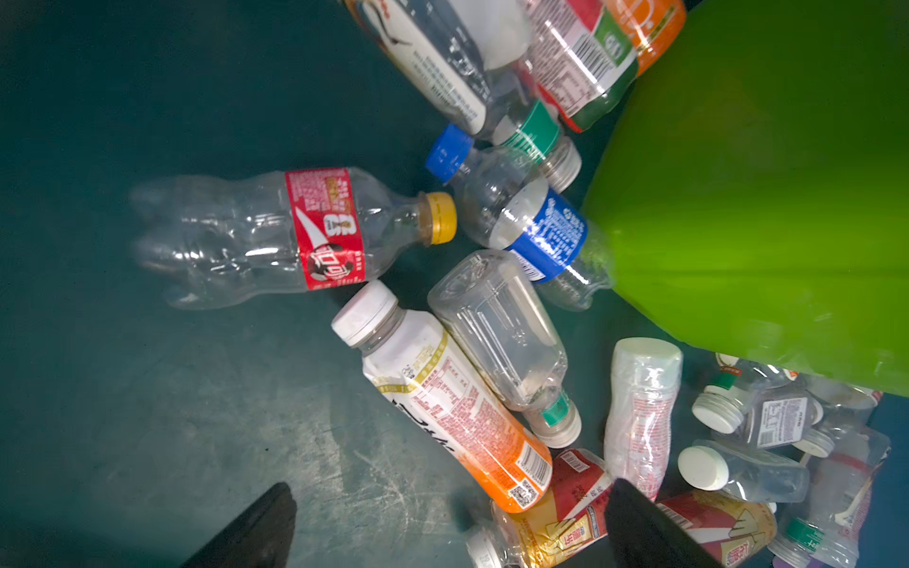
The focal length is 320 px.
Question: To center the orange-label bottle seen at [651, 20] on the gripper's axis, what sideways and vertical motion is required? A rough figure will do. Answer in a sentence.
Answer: The alignment correction needed for the orange-label bottle seen at [651, 20] in the gripper's own frame is 15 centimetres to the right and 16 centimetres up.

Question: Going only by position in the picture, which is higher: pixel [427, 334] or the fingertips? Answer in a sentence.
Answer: Pixel [427, 334] is higher in the picture.

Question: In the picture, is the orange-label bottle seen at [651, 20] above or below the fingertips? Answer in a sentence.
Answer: In the picture, the orange-label bottle seen at [651, 20] is above the fingertips.

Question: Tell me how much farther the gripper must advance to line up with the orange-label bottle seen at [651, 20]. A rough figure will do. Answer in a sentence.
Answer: The orange-label bottle seen at [651, 20] lies ahead of the gripper tips, along the gripper axis, by 22 centimetres.

